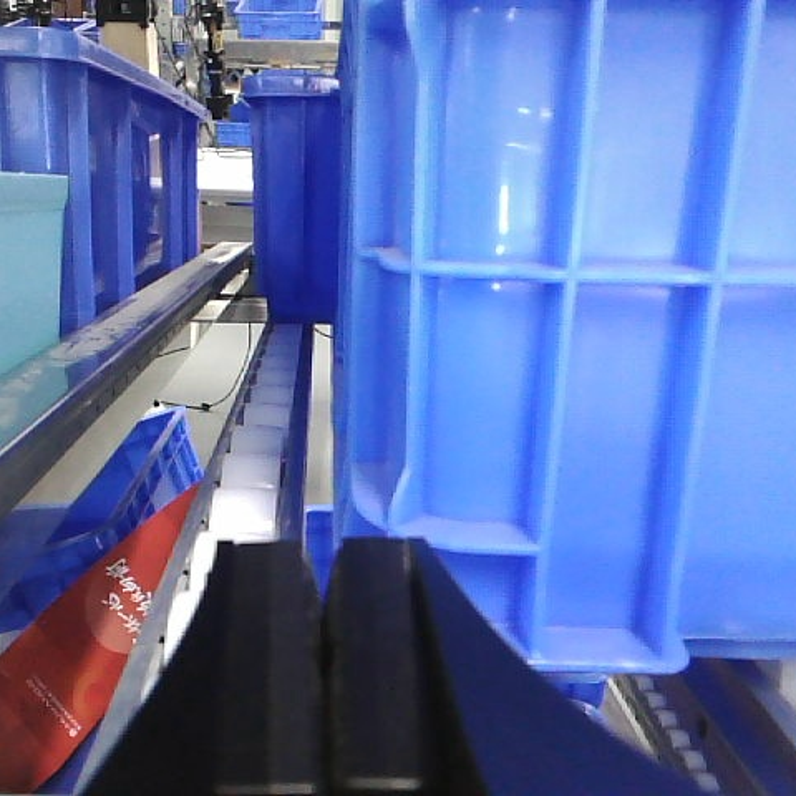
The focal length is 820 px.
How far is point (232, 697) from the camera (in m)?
0.077
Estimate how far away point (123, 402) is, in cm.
45.7
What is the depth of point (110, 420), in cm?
42.5
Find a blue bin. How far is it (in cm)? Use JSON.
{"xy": [292, 103], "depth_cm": 55.3}
